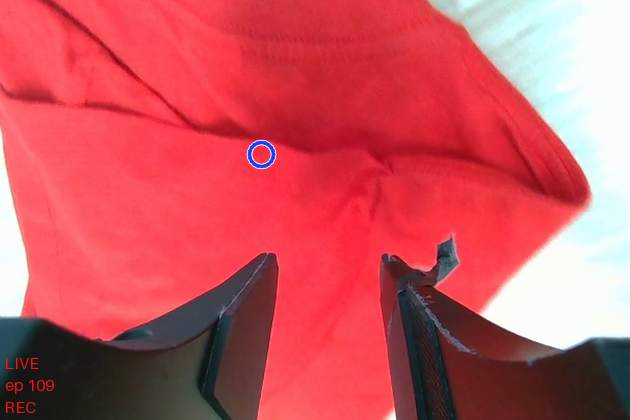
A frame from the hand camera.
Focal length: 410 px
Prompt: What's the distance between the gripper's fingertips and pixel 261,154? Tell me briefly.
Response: Straight-line range from the fingertips to pixel 261,154: 6 cm.

